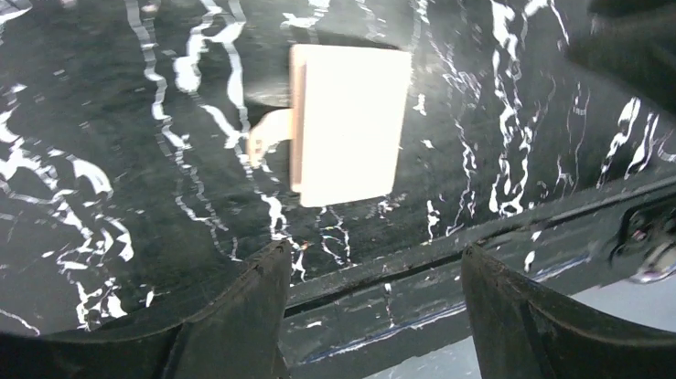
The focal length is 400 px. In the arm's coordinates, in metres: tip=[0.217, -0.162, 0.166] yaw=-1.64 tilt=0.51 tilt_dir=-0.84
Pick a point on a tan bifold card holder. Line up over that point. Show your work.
Tan bifold card holder: pixel (343, 118)
Where the gripper would land: (300, 131)
Offset right in the image ≈ 0.031 m
Offset up in the image ≈ 0.004 m
Image right, in the arm's axes = (cos(yaw), sin(yaw)) = (cos(-1.64), sin(-1.64)) = (-0.069, -0.998)
Image up, in the arm's axes = (-sin(yaw), cos(yaw)) = (0.998, -0.069)
Move = offset right × image right + offset up × image up = 0.031 × (-0.069, -0.998) + 0.004 × (0.998, -0.069) = (0.002, -0.031) m
Target = tip + move = (0.217, -0.162) + (0.002, -0.031) = (0.219, -0.193) m
Length of the move = √(0.002² + (-0.031)²) = 0.031 m
Lined up before the move (within 0.02 m)? 0.031 ≥ 0.02, so no
